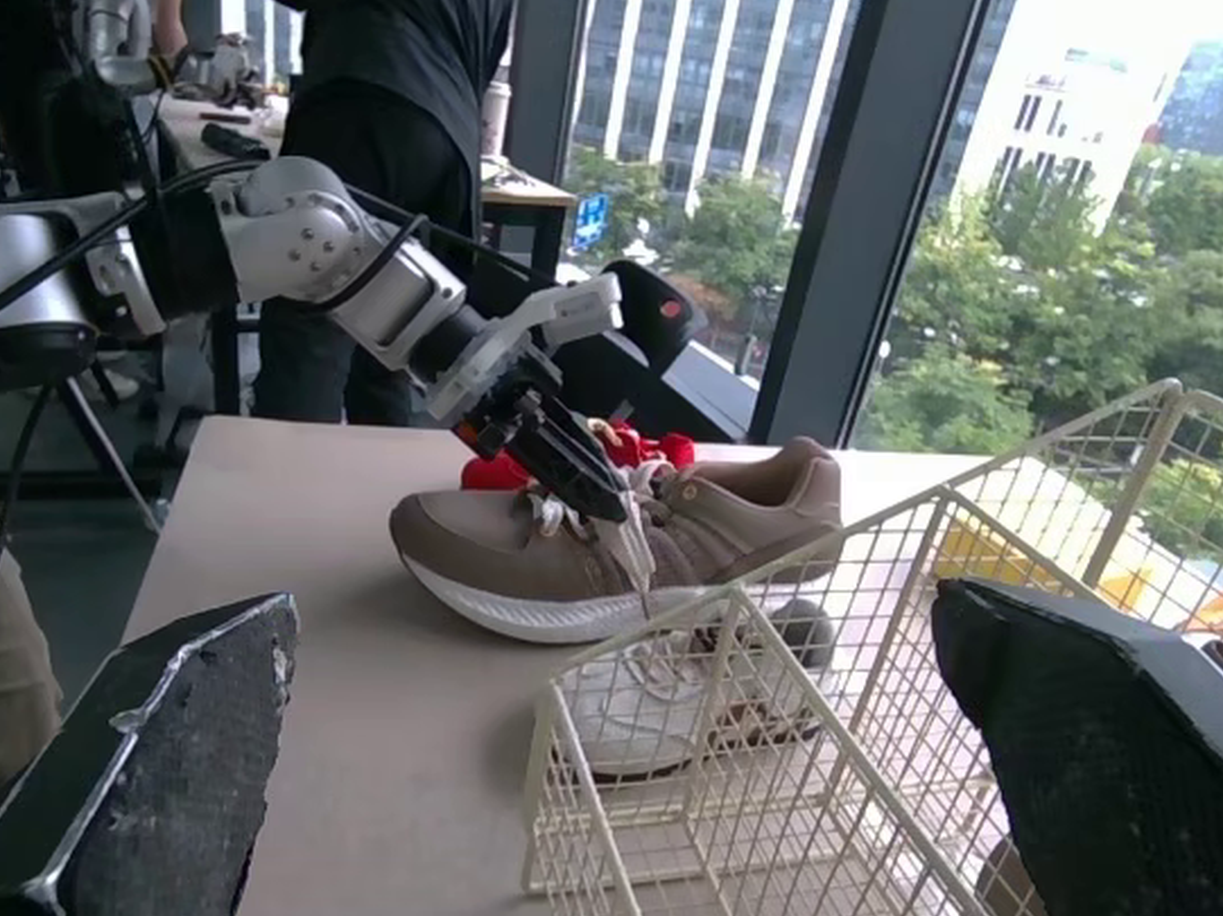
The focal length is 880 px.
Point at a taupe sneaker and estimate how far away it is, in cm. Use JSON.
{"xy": [512, 562], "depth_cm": 46.7}
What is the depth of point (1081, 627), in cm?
7.7
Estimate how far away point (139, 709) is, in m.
0.069
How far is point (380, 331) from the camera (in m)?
0.452
